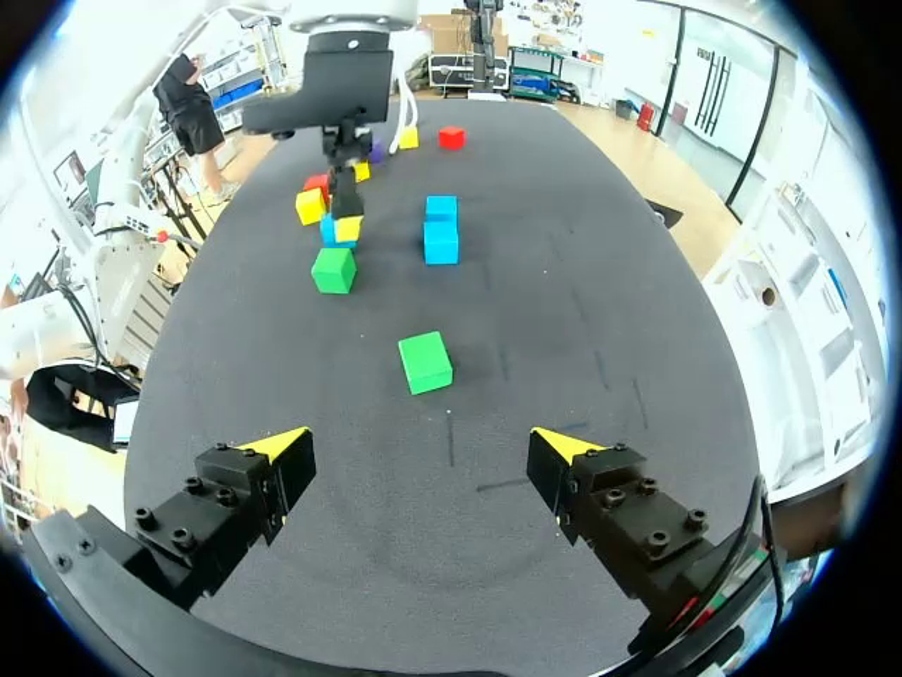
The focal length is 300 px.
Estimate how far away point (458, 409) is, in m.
0.21
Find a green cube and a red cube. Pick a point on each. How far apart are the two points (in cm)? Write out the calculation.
Green cube: pixel (424, 356), depth ≈ 19.7 cm
Red cube: pixel (453, 137), depth ≈ 39.6 cm
Offset across the image ≈ 31.9 cm
Depth offset = 39.6 - 19.7 = 19.9 cm
Straight-line distance = √(offset across the image² + depth offset²) = √(31.9² + 19.9²) = 37.6 cm
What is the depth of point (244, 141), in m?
2.57
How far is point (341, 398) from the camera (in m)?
0.21
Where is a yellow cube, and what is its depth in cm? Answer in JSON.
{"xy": [312, 205], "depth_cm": 30.6}
